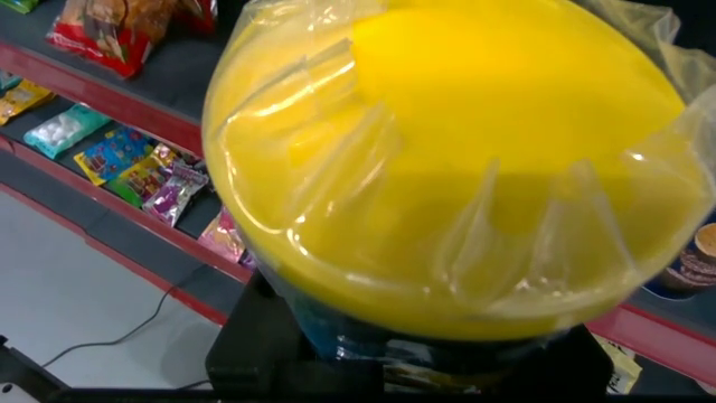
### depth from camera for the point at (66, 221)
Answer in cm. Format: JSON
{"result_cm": 131.4}

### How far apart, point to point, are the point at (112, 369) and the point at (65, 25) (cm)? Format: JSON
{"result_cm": 106.6}

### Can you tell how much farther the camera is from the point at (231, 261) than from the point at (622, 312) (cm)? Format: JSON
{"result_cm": 48.1}

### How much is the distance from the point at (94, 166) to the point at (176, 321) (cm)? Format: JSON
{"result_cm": 57.8}

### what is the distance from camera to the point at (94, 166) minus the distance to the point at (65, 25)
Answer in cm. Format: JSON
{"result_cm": 40.3}

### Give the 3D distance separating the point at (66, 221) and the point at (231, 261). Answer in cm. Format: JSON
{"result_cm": 92.8}

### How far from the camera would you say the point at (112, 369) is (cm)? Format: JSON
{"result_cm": 115.4}

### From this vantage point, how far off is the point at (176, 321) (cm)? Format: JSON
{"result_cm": 122.0}

